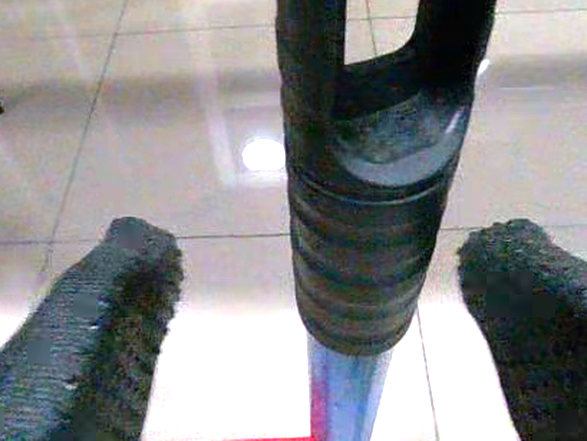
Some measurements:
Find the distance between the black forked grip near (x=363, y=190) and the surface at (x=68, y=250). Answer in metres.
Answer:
0.905
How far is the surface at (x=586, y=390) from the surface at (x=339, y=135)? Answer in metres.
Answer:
0.044
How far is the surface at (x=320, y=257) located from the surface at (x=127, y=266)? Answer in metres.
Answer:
0.029
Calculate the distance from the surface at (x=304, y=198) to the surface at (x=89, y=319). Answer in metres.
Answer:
0.032
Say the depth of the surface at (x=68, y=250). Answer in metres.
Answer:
0.903
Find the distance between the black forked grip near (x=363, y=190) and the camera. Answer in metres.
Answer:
0.075
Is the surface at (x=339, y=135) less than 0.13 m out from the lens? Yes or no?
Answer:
Yes.
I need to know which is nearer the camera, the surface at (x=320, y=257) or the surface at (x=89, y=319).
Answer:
surface at (x=89, y=319)
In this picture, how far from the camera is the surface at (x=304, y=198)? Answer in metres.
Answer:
0.081
